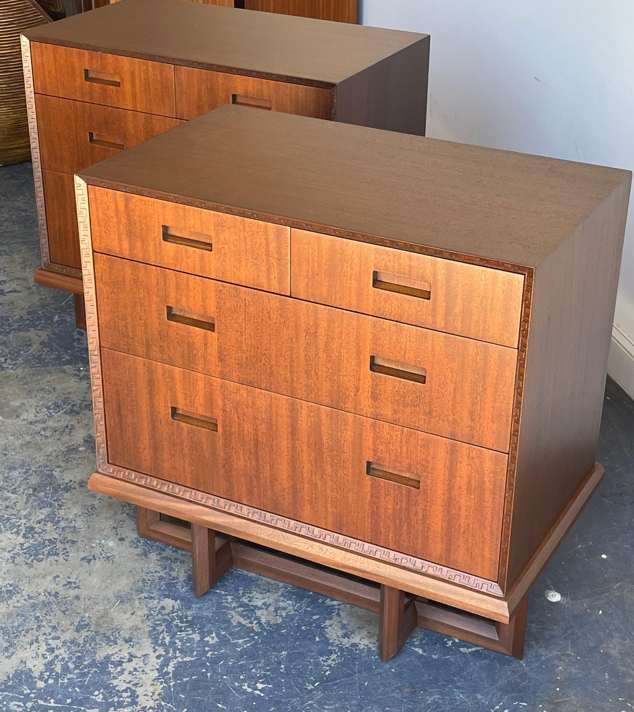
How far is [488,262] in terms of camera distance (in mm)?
1399

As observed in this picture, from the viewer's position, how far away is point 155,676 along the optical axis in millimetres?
1746

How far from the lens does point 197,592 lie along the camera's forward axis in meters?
1.94

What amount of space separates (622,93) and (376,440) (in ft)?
4.55

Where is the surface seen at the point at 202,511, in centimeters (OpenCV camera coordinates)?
(-22, 30, 185)

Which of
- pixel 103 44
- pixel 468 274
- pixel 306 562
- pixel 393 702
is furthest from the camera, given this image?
pixel 103 44

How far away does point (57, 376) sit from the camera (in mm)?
2688

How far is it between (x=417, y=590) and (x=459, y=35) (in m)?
2.53

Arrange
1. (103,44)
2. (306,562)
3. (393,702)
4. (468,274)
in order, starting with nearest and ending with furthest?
(468,274)
(393,702)
(306,562)
(103,44)

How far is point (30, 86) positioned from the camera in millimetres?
2592

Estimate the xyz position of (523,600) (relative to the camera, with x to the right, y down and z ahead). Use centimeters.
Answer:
(37, 44, 171)

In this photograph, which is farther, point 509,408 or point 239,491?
point 239,491

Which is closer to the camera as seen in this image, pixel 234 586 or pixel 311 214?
pixel 311 214

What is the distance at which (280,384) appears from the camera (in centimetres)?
168

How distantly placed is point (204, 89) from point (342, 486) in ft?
3.80

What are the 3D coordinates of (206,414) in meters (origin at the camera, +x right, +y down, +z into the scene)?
(-0.21, 0.11, 1.79)

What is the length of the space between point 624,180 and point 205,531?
1.03m

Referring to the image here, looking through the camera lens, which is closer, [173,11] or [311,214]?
[311,214]

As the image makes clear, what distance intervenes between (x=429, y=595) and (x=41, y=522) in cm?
95

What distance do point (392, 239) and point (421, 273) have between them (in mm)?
68

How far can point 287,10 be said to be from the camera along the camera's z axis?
407 centimetres

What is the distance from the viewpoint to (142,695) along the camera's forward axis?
171cm

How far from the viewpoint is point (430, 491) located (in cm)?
162
